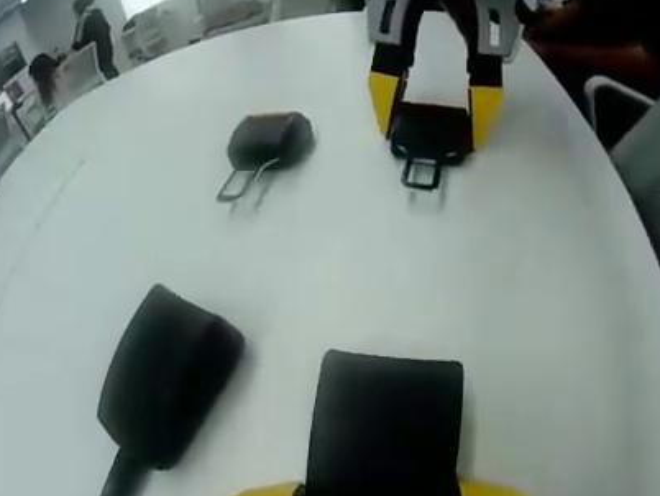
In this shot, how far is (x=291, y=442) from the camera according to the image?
0.400 feet

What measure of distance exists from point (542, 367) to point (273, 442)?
0.393 feet

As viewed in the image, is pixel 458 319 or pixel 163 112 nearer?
pixel 458 319

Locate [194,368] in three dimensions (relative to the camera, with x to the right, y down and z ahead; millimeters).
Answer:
(-58, 48, 132)

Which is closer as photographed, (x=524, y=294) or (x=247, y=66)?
(x=524, y=294)

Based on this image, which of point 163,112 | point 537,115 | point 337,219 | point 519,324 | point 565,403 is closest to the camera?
point 565,403

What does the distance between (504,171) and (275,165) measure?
154 mm

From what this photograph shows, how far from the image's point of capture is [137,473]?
0.388 feet

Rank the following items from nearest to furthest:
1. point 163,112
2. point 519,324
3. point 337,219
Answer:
point 519,324 < point 337,219 < point 163,112

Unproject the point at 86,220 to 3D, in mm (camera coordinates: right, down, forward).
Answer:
(-215, -35, 252)

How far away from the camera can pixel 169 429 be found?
119mm

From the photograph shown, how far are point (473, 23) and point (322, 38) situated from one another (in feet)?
1.066

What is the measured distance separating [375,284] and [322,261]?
30mm

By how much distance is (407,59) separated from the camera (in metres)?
0.211

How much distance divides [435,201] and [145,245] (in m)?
0.186

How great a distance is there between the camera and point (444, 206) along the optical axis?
191mm

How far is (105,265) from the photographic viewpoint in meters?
0.208

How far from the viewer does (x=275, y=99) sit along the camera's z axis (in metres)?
0.313

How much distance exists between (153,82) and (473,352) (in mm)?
601

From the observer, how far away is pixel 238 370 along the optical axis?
0.146 meters

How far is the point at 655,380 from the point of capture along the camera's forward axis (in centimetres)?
10.4

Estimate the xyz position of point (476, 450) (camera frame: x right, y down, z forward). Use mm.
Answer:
(55, 76, 107)

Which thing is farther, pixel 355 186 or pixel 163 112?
pixel 163 112
